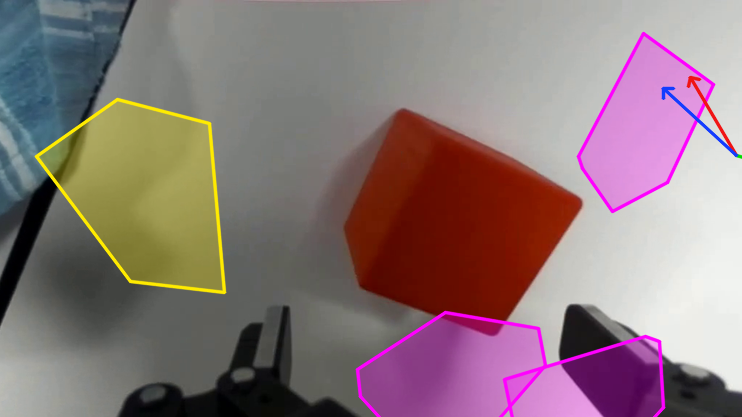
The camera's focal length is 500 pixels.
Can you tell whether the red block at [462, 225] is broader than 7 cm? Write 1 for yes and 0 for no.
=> 0
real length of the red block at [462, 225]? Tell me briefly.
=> I'd say 7.4 cm.
